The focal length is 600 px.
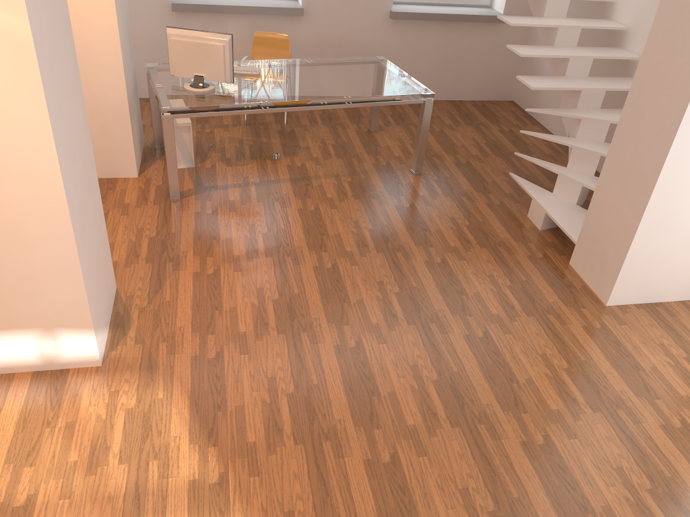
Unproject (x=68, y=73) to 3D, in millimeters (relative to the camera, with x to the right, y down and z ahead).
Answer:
(-1283, -861, 2772)

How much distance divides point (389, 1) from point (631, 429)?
199 inches

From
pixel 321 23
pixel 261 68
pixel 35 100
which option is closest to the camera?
pixel 35 100

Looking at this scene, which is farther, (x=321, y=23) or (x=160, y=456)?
(x=321, y=23)

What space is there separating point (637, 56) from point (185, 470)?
16.0ft

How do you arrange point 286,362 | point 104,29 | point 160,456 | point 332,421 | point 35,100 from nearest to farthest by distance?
point 35,100 → point 160,456 → point 332,421 → point 286,362 → point 104,29

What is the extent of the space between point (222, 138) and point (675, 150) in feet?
12.9

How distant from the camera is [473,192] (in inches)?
206

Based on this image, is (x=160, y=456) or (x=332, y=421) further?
(x=332, y=421)

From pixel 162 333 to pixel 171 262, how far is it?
0.71 meters

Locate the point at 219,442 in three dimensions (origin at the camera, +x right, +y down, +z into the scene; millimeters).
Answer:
(-598, 877, 2843)

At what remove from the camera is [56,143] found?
2505mm

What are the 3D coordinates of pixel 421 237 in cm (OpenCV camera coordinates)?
(58, -16, 453)

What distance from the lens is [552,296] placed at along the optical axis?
403 centimetres

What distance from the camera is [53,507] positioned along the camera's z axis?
2507mm

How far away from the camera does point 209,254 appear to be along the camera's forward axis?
13.6 ft

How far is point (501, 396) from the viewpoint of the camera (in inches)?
127

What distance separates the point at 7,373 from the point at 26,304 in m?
0.48

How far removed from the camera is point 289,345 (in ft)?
11.3

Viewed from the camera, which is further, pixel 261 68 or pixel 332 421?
pixel 261 68

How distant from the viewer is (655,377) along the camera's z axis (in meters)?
3.45

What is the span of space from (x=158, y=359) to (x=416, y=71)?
4936mm

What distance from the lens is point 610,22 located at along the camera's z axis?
542cm
